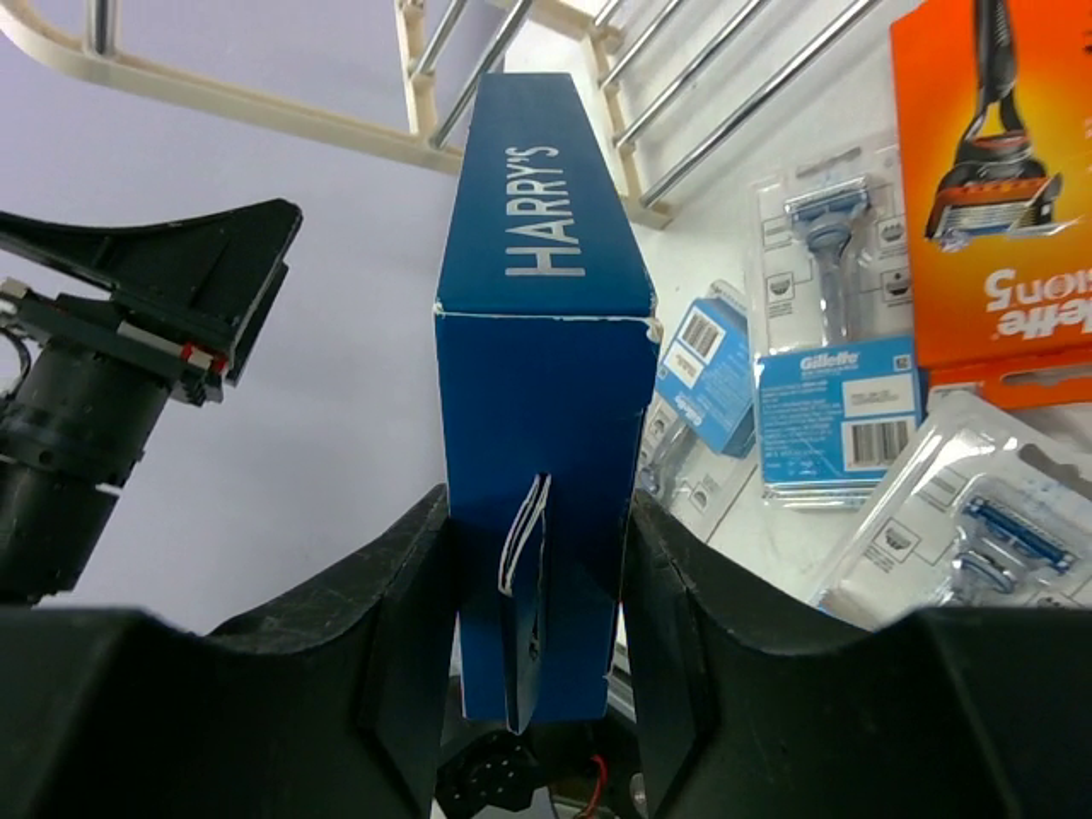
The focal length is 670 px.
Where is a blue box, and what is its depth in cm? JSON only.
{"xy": [546, 325], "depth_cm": 9.6}
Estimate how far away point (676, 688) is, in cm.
7.5
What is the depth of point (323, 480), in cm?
69.2
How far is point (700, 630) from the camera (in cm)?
7.1
